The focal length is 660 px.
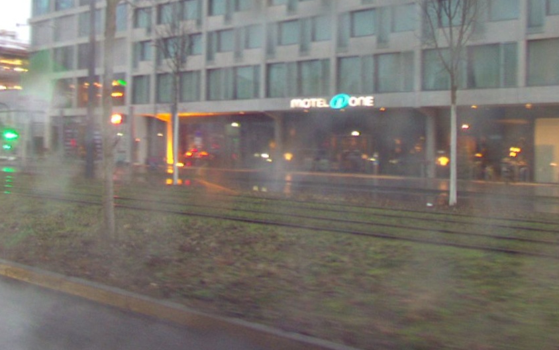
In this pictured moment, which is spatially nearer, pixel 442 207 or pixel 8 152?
pixel 442 207

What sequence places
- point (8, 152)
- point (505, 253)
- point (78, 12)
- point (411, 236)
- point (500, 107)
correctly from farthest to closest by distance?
point (8, 152), point (78, 12), point (500, 107), point (411, 236), point (505, 253)

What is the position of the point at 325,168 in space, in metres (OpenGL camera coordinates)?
(3.74, 0.63, -57.08)

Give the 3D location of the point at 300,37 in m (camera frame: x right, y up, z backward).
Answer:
(1.37, 9.09, -44.96)

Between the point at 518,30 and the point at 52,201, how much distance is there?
2947 cm

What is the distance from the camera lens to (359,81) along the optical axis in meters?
42.0

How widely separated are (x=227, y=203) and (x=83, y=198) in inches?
137

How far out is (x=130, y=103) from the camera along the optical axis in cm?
5516

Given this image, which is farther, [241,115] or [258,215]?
[241,115]

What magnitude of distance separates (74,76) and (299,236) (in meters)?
58.3

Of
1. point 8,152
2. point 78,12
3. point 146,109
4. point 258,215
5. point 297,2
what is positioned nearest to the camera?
point 258,215

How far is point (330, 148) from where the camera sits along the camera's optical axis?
151 feet

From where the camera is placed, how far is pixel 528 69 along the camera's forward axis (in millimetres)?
36565

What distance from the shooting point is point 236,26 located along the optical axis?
4794cm

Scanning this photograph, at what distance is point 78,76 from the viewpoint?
6272 centimetres

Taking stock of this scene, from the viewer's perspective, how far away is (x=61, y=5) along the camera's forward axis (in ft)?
213

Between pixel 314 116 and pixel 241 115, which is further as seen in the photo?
pixel 241 115

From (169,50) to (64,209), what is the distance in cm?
1125

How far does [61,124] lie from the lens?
195 ft

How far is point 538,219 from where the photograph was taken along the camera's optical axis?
549 inches

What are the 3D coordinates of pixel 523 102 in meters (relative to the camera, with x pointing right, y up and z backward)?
(12.64, 3.78, -36.46)

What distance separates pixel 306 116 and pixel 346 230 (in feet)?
122

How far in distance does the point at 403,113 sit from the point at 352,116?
368 centimetres
